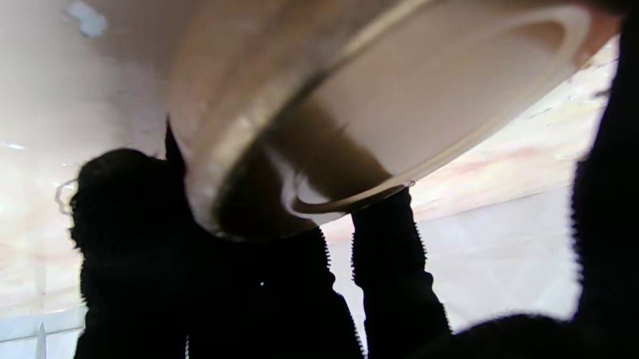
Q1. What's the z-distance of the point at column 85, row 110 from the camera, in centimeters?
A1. Roughly 8.5 centimeters from the viewpoint.

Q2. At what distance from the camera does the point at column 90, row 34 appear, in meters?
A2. Around 0.065 meters.

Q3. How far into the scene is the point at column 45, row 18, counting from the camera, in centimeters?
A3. 5.9 centimeters.

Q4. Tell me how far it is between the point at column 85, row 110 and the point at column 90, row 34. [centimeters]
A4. About 2.7 centimeters.

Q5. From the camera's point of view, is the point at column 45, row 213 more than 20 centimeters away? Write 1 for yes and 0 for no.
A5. 0

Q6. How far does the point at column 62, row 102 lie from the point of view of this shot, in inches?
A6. It's 3.2 inches away.

